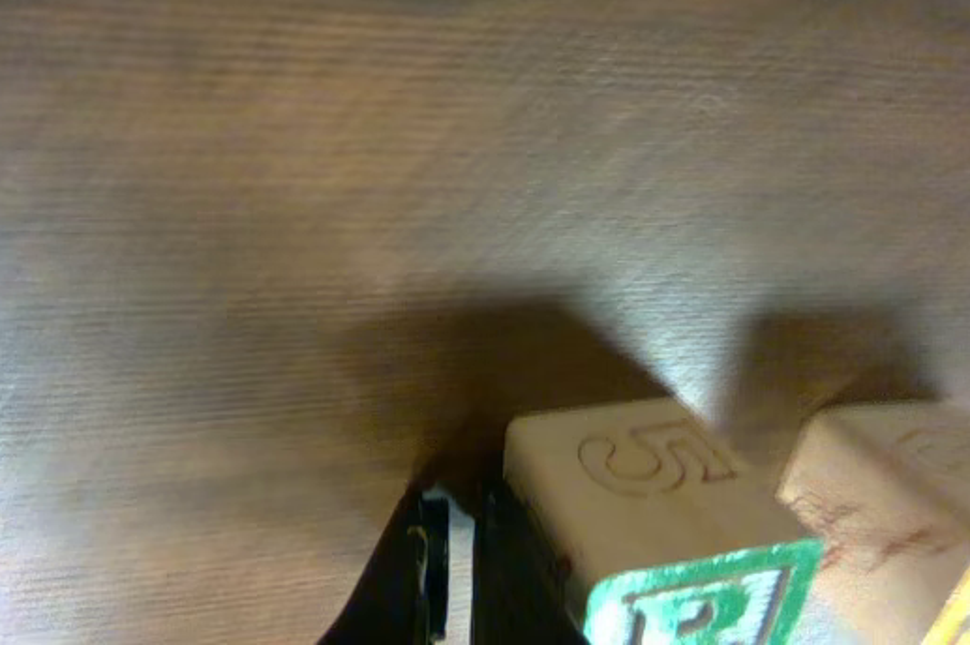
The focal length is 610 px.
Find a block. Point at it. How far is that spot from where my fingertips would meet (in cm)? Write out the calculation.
Where the fingertips would meet: at (430, 525), depth ~ 9.5 cm
Block: at (685, 557), depth ~ 7.3 cm
Ahead = object depth - fingertip depth = 7.3 - 9.5 = -2.2 cm
Right of the fingertips ~ 3.1 cm
Down from the fingertips ~ -0.4 cm
Distance = sqrt(ahead**2 + right**2 + down**2) = sqrt((-2.2)**2 + 3.1**2 + (-0.4)**2) = 3.8 cm
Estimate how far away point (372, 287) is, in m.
0.080
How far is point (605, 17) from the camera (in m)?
0.072
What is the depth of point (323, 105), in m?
0.070
